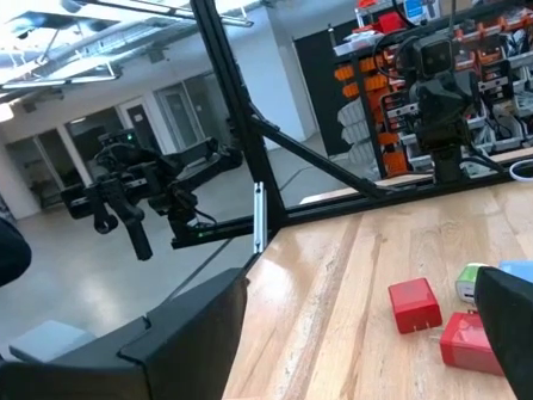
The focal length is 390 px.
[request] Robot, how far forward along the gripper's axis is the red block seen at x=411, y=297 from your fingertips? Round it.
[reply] Roughly 25 cm.
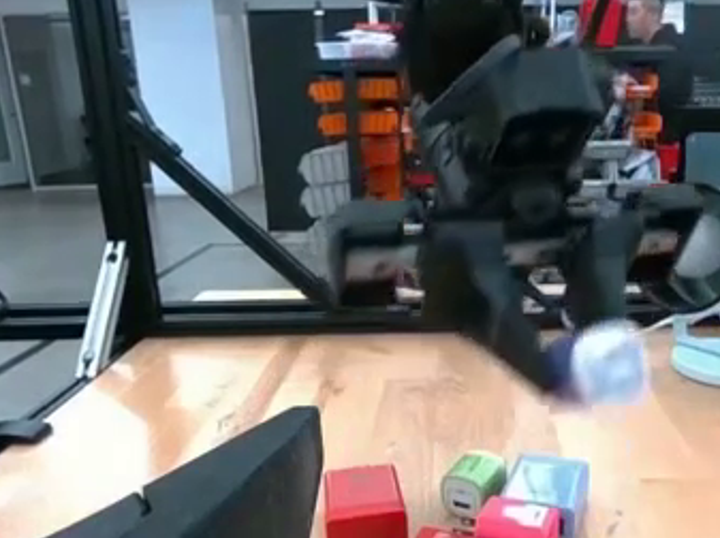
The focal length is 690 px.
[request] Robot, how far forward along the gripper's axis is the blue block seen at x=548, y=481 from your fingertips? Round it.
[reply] Roughly 25 cm.
